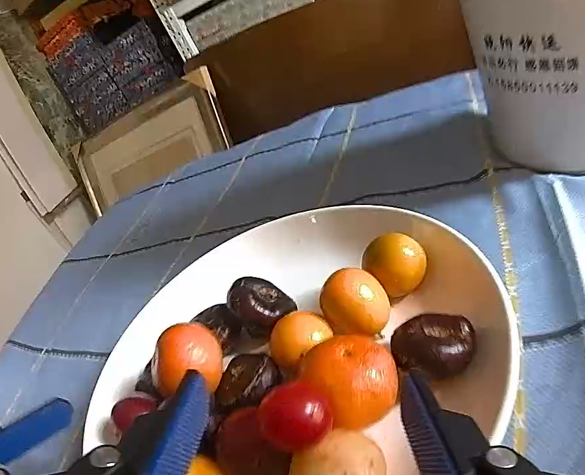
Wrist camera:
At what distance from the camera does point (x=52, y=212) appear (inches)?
53.5
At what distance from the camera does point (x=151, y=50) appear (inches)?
48.9
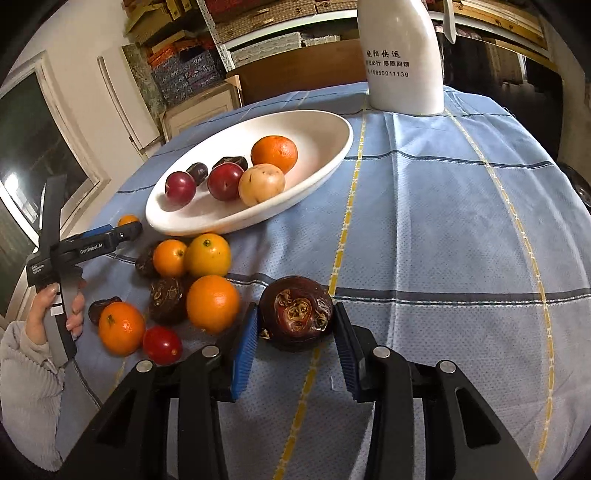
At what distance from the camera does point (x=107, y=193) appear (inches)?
38.8
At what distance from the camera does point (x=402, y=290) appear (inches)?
5.0
